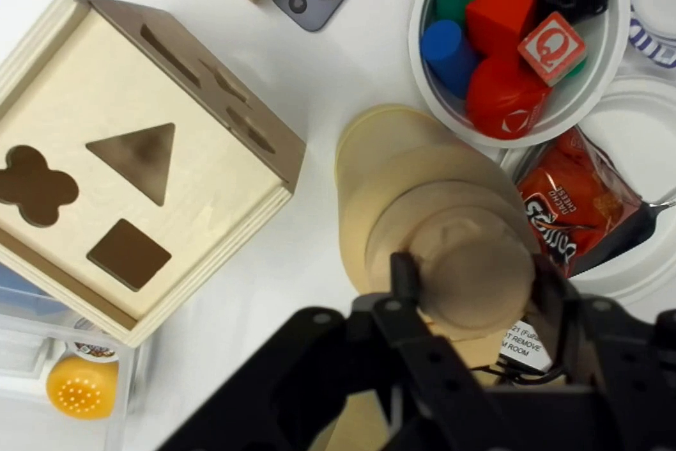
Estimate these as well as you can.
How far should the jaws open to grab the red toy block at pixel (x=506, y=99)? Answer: I'd say 5.4 centimeters.
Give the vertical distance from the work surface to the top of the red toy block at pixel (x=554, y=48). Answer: It reaches 10.4 centimeters.
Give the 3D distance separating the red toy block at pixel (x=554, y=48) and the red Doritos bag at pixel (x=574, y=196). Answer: Best guess: 12.3 centimeters.
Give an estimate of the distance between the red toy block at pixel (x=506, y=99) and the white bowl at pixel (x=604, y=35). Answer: The distance is about 9.3 centimeters.
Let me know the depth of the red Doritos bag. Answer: Around 36.5 centimeters.
